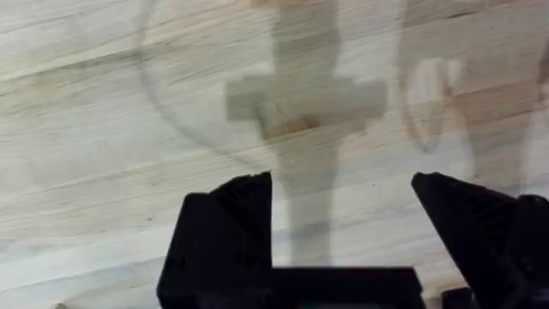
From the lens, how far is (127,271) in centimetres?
46.1

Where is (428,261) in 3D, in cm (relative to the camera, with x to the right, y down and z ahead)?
(23.9, 15.8, 47.7)

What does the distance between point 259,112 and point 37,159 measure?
0.937 feet

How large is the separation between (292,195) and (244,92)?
153 mm

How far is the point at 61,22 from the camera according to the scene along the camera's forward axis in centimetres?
33.6

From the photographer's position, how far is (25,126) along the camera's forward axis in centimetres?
37.6

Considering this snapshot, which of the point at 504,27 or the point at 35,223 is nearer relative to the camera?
the point at 504,27

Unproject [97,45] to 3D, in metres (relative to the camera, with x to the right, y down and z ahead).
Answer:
(-0.194, -0.125, 0.346)

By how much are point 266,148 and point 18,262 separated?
394mm

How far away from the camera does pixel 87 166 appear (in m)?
0.399

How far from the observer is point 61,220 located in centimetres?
42.6

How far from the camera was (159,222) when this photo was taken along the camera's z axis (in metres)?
0.432

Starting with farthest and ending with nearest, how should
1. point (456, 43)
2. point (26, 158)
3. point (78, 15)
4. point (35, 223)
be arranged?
point (35, 223) → point (26, 158) → point (456, 43) → point (78, 15)

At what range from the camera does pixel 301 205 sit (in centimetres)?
43.2

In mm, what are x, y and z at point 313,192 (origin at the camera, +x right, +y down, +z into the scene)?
(56, 48, 425)

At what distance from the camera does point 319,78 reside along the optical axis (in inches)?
14.52

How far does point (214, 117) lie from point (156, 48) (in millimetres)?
98

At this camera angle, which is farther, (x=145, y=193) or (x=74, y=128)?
(x=145, y=193)

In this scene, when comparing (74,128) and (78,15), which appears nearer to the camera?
(78,15)

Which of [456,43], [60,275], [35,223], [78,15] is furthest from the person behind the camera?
[60,275]

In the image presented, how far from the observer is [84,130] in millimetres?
381

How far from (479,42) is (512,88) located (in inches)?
3.01

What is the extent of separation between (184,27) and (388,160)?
29.8 cm
